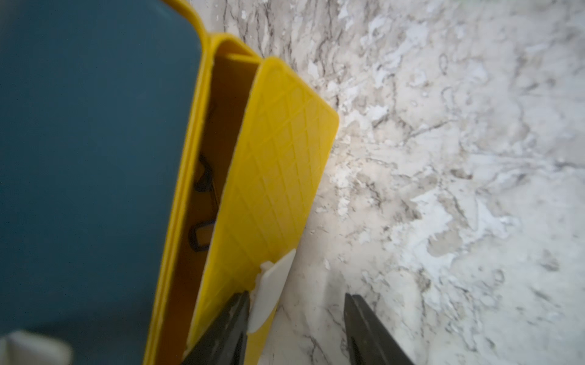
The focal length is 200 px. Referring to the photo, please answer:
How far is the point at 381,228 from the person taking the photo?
11.1cm

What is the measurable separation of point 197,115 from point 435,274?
12.1 cm

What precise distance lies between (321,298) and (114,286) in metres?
0.105

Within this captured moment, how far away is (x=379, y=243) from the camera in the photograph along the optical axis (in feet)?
0.366

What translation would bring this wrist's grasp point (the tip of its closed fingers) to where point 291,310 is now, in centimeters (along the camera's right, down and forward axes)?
(-0.3, 3.0, 4.5)

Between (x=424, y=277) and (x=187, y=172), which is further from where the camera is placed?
(x=424, y=277)

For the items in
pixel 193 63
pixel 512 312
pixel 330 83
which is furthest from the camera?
pixel 330 83

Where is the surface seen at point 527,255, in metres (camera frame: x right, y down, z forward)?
(0.095, 0.027, 0.084)

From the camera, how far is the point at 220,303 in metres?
0.082

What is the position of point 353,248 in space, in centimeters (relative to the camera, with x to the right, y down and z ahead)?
(3.3, 3.4, 11.9)

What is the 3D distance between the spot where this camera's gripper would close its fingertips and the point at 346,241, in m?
0.044

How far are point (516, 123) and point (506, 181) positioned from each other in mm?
22

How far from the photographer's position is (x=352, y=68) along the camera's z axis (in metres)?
0.117

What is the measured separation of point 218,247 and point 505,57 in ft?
0.441

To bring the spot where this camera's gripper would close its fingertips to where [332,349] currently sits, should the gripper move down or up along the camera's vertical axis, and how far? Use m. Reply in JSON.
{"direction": "down", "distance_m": 0.044}

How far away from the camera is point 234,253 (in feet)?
0.257

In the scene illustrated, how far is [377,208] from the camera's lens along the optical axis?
112 millimetres

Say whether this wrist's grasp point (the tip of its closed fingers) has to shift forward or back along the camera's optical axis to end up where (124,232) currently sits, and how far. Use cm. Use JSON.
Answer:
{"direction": "back", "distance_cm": 3.5}

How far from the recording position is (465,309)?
0.308 ft

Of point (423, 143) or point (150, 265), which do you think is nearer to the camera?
point (150, 265)

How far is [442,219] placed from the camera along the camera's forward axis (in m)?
0.098

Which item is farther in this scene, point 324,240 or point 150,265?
point 324,240

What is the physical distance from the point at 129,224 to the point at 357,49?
13.0cm

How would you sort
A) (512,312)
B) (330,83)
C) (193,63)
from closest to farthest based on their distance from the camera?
(193,63) < (512,312) < (330,83)

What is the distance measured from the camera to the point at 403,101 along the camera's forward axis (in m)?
0.104

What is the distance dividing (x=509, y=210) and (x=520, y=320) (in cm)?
4.3

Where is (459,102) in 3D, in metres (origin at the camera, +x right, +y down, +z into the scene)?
(0.075, -0.036, 0.093)
